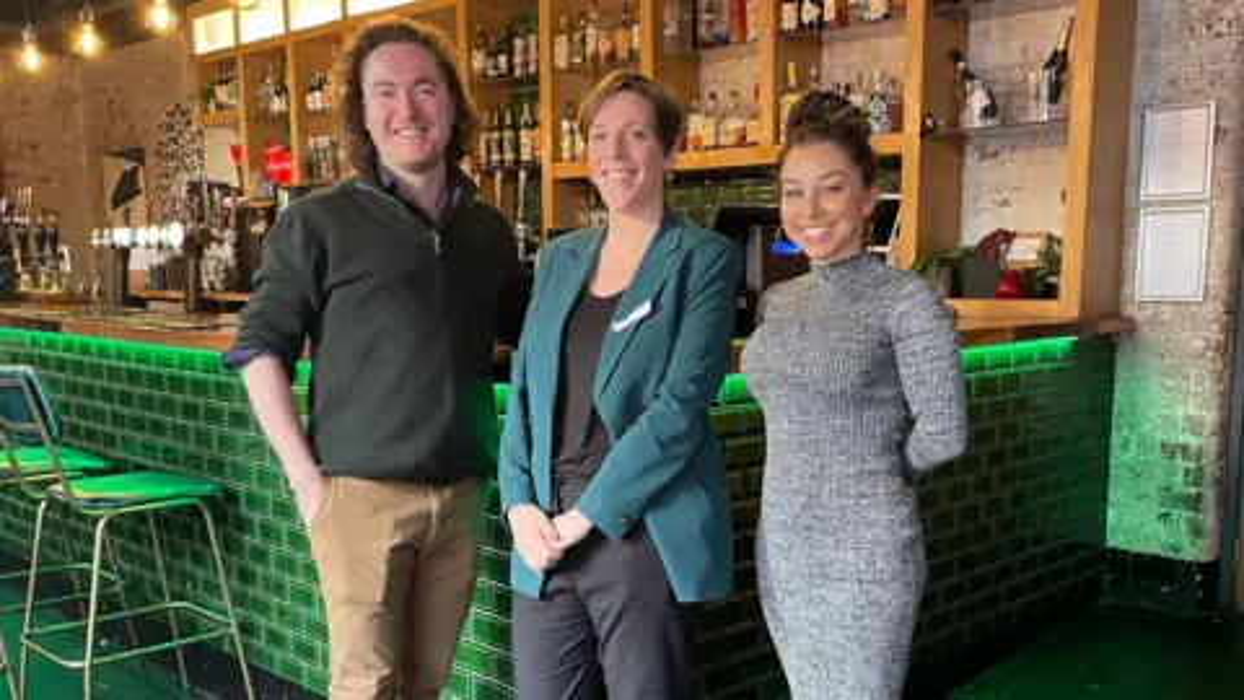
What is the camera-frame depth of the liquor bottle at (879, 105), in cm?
394.3
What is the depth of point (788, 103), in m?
4.258
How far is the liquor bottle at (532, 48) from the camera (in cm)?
505.7
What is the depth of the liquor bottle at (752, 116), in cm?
434.0
